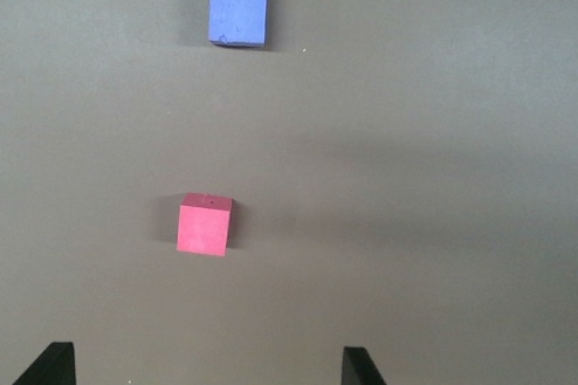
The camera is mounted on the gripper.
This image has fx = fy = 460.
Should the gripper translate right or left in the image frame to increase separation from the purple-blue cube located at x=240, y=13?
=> left
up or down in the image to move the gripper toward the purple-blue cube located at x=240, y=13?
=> up
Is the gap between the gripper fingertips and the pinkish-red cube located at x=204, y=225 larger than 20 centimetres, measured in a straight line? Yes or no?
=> yes
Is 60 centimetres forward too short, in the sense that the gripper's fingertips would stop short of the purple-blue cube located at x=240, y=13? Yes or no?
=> no
